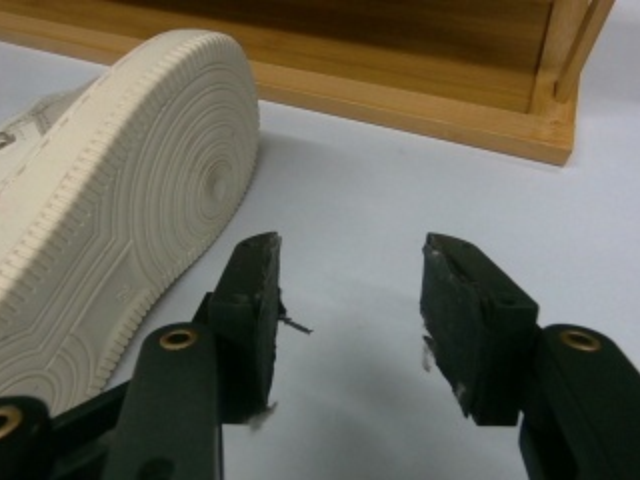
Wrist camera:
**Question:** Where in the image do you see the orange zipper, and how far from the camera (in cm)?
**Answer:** The camera can't see the orange zipper from here.

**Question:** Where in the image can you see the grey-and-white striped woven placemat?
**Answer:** This image doesn't seem to have a grey-and-white striped woven placemat in it.

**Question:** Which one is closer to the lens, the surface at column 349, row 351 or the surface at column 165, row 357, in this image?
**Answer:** The surface at column 165, row 357 is closest.

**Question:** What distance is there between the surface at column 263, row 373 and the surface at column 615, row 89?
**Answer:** Around 24.7 centimeters, point to point.

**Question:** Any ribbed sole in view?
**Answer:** yes

